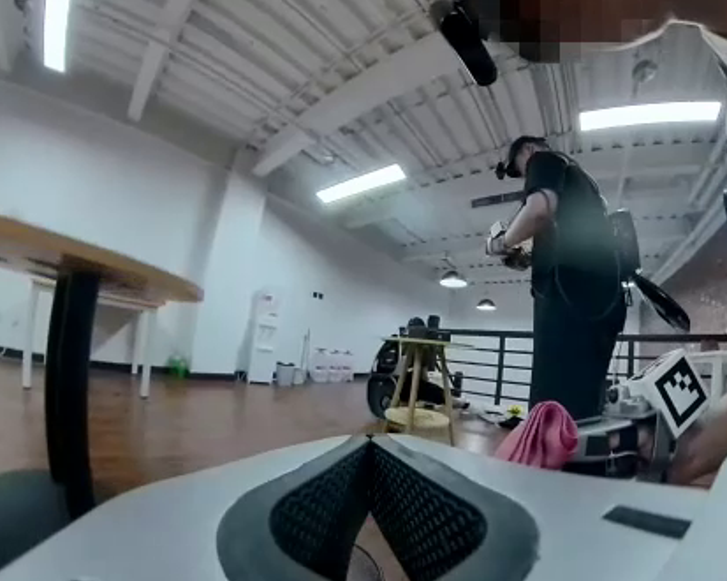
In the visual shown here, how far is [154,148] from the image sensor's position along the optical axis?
2.395 m

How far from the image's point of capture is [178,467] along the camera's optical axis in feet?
2.957

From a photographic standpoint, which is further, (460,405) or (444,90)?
(460,405)

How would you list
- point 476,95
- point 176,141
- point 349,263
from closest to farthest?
point 476,95 → point 176,141 → point 349,263

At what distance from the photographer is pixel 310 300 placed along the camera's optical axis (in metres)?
4.248

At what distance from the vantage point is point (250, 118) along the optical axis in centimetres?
272.4

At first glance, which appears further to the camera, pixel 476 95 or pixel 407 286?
pixel 407 286

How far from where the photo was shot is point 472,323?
637.8 cm

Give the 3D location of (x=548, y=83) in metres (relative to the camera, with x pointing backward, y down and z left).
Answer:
(-1.760, -1.885, -1.655)

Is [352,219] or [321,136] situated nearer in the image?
[321,136]

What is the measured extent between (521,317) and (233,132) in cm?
678.1

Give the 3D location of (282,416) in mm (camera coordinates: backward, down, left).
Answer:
(-2014, 1043, 673)

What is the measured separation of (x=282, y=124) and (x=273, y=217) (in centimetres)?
137.4

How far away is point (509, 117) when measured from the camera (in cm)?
226.7

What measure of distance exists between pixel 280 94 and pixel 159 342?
3007mm

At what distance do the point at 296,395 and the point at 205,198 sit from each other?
2.661m

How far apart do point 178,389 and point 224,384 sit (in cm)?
67.9

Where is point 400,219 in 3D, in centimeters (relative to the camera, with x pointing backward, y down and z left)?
(-487.1, -134.2, -69.1)

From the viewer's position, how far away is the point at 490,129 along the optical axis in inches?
98.43

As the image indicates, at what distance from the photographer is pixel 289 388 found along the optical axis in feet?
10.477

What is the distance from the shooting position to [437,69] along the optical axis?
1632mm

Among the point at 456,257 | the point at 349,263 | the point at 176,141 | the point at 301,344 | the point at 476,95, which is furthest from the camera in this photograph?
the point at 456,257

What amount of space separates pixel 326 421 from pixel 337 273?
9.850ft
